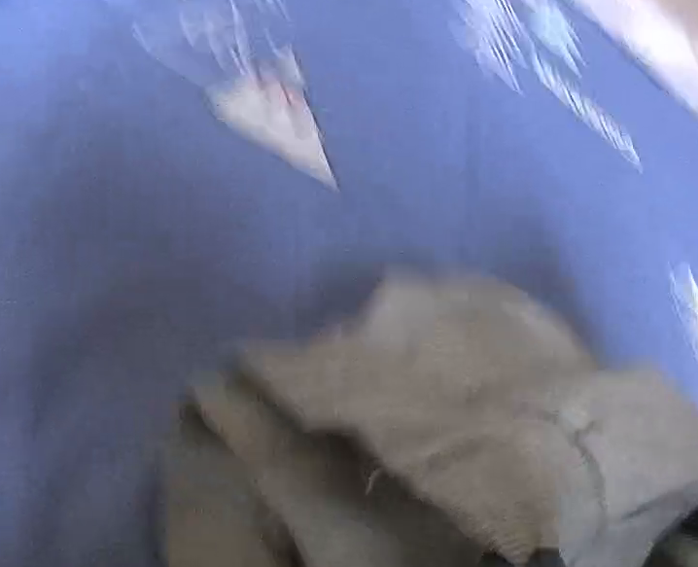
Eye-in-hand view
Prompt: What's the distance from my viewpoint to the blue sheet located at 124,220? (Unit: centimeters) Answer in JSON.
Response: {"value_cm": 31.8}

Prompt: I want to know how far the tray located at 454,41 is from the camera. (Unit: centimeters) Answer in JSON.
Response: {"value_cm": null}

